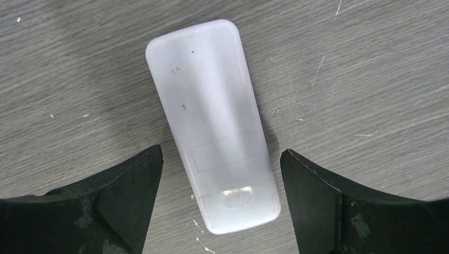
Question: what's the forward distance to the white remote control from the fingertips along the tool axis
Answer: Approx. 0.3 in.

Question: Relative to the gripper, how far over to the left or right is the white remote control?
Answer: 0.2 in to the left or so.

